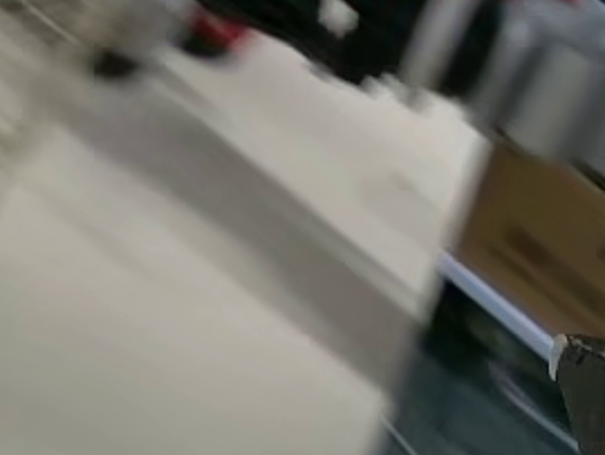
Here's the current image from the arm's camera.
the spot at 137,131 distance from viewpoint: 38.0 cm.
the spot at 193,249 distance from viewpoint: 34.0 cm.
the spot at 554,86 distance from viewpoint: 36.5 cm.
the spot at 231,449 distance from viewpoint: 27.2 cm.
